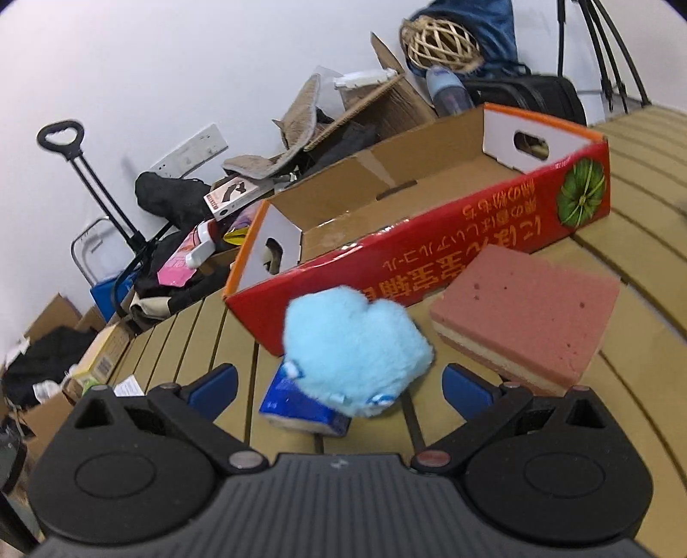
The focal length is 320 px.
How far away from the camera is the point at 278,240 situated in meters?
0.373

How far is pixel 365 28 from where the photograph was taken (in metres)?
0.703

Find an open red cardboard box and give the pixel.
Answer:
[430, 262]

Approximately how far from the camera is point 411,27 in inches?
24.52

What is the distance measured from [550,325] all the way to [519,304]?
2.3 centimetres

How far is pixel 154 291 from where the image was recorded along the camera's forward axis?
1.898 feet

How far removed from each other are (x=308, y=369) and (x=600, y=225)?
0.851ft

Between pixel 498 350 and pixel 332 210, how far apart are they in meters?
0.329

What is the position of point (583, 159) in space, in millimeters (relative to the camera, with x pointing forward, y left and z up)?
(173, -179, 95)

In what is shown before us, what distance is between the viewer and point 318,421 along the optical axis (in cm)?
17.3

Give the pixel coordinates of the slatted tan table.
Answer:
[644,241]

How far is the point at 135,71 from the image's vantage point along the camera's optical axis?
662 millimetres

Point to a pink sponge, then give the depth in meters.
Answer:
[528,313], 0.150 meters

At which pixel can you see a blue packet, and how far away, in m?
(296, 412), 0.181 m

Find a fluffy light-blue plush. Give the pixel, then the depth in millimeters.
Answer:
(357,344), 165 millimeters

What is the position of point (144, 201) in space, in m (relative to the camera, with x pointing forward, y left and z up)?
(0.804, 0.587, 0.258)

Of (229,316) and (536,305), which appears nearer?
(536,305)

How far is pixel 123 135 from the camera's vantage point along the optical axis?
30.23 inches

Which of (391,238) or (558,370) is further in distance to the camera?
(391,238)

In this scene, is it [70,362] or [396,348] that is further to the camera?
[70,362]

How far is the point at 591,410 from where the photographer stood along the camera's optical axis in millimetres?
69

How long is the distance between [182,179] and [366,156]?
0.686m
